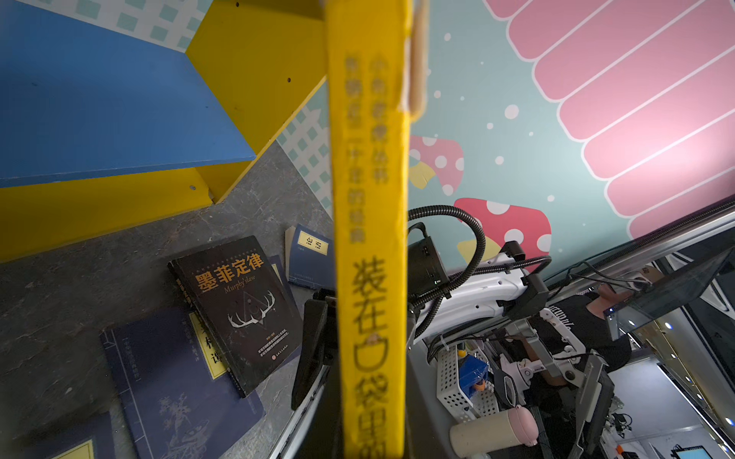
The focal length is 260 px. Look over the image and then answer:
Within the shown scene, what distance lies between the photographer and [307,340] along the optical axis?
0.207 m

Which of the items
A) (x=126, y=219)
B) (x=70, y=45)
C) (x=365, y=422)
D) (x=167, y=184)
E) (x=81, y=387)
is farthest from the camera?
(x=167, y=184)

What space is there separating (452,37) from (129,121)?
649 mm

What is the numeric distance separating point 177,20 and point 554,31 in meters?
0.832

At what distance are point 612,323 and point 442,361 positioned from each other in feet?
1.463

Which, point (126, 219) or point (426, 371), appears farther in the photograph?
point (426, 371)

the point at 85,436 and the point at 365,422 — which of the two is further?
the point at 85,436

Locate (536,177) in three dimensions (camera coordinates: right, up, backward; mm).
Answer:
(414, 104, -645)

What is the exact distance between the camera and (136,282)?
343 mm

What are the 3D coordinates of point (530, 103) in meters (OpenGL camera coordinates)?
(0.374, 0.262, -0.605)

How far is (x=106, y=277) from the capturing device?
0.322 m

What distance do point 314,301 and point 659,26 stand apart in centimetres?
80.8

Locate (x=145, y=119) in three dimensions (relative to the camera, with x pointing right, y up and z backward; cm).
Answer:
(-27.9, 11.8, -31.5)

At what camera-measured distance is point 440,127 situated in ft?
2.221

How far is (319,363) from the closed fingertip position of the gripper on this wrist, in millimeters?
155

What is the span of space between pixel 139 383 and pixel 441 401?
705mm

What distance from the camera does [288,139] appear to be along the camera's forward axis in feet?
2.693

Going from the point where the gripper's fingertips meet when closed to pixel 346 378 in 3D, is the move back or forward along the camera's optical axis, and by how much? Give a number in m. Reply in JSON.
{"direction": "back", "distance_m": 0.043}

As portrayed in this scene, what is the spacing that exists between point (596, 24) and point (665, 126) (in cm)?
25.3

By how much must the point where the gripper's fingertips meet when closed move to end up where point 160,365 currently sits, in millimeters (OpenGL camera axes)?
(-256, -112, -217)

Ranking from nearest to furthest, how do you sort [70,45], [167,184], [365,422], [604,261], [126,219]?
[365,422]
[70,45]
[126,219]
[167,184]
[604,261]

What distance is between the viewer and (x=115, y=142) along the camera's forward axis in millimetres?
273

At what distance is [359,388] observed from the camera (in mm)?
52

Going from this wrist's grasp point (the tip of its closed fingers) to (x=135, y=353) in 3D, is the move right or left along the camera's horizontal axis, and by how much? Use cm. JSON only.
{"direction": "left", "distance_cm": 27.6}

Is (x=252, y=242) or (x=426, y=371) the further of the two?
(x=426, y=371)

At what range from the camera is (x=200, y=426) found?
0.311 m

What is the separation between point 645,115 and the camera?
0.552 metres
